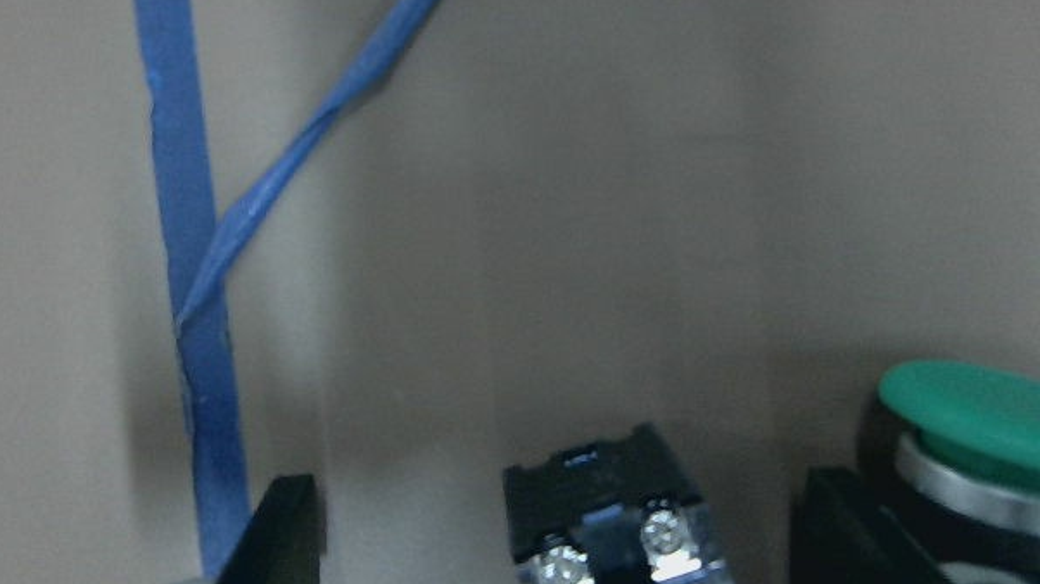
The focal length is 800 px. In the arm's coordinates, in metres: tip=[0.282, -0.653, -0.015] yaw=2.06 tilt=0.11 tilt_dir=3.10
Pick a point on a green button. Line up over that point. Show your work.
Green button: pixel (976, 415)
Spot straight below the gripper: (554, 491)
Offset right in the picture ≈ 0.068 m
Offset up in the picture ≈ 0.021 m
Picture right, in the arm's axes = (cos(yaw), sin(yaw)) = (cos(2.06), sin(2.06)) = (-0.470, 0.883)
Picture up, in the arm's axes = (-sin(yaw), cos(yaw)) = (-0.883, -0.470)
Move = offset right · picture right + offset up · picture up = 0.068 · (-0.470, 0.883) + 0.021 · (-0.883, -0.470) = (-0.051, 0.050) m
Goal = tip + move = (0.282, -0.653) + (-0.051, 0.050) = (0.231, -0.603) m
Distance to move = √((-0.051)² + 0.050²) = 0.071 m
Already lined up (within 0.02 m)? 0.071 ≥ 0.02, so no
